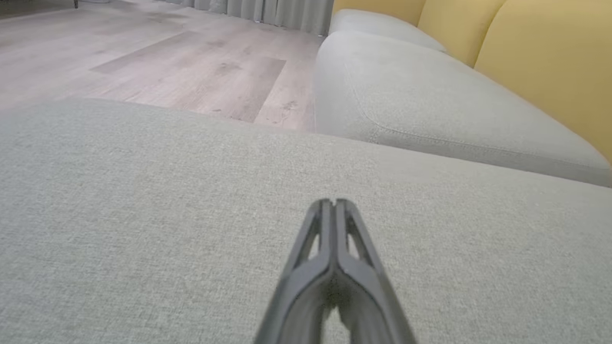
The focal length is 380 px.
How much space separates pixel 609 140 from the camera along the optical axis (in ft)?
2.544

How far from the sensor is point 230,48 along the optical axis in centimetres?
241.3

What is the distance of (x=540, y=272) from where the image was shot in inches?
10.38

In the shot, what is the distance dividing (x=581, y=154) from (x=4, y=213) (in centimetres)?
85.4

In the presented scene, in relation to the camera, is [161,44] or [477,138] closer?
[477,138]

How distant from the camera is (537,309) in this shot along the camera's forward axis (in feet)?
0.758

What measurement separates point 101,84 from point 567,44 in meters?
1.588

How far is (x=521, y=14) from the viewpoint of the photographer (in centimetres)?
129.3

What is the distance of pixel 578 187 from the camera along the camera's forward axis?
0.444 metres

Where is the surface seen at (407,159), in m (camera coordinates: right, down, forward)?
(0.117, -0.015, 0.421)

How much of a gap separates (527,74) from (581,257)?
1.073m

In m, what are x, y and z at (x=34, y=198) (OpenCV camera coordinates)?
(-0.183, 0.018, 0.262)

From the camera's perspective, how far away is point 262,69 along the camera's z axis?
2.120 meters

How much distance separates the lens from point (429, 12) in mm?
2416

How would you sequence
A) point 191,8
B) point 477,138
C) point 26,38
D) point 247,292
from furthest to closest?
point 191,8, point 26,38, point 477,138, point 247,292

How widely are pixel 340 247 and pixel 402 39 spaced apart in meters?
1.884

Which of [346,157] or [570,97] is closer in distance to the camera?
[346,157]

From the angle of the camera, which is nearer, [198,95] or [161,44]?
[198,95]

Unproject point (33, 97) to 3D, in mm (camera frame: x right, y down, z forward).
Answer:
(-893, -244, 1276)

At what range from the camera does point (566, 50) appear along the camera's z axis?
3.259 ft

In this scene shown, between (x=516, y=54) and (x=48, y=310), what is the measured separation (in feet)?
4.805

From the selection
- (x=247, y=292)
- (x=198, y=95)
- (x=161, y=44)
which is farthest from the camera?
(x=161, y=44)

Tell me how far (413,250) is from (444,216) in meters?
0.063
